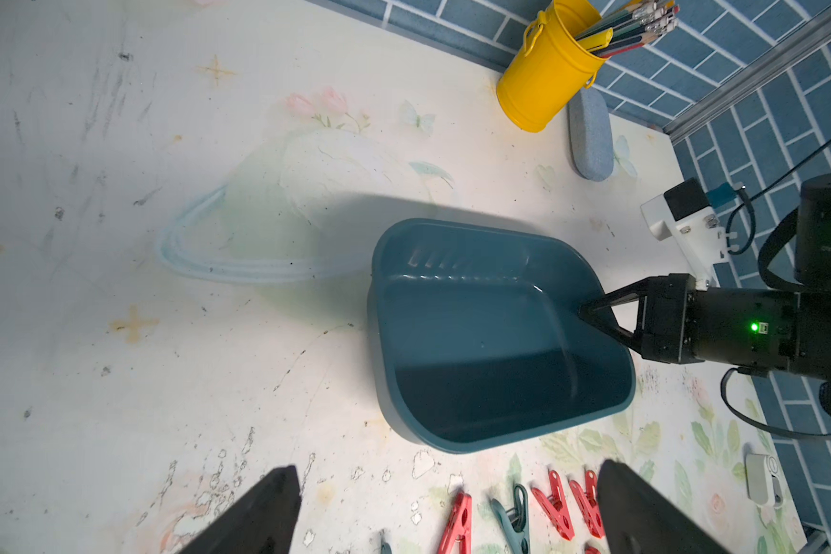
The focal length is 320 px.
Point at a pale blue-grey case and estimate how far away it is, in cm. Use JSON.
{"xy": [589, 136], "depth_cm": 46.3}
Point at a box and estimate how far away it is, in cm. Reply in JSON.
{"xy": [490, 339], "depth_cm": 31.8}
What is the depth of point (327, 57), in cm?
34.3
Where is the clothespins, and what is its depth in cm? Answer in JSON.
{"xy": [555, 506], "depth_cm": 31.5}
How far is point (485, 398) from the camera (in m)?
0.292
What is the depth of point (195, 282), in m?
0.238
